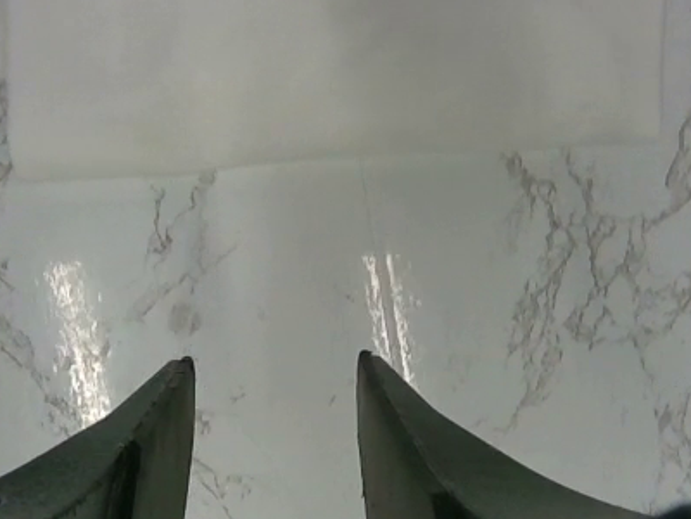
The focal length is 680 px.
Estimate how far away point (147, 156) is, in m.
0.242
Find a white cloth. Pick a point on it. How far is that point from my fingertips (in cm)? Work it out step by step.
Where the fingertips would meet: at (273, 376), depth ≈ 14.9 cm
White cloth: at (208, 19), depth ≈ 22.8 cm
Ahead = object depth - fingertip depth = 22.8 - 14.9 = 7.9 cm
Right of the fingertips ≈ -2.3 cm
Down from the fingertips ≈ -11.0 cm
Straight-line distance = √(ahead² + right² + down²) = √(7.9² + (-2.3)² + (-11.0)²) = 13.7 cm
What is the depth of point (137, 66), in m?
0.228
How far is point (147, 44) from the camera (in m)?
0.227
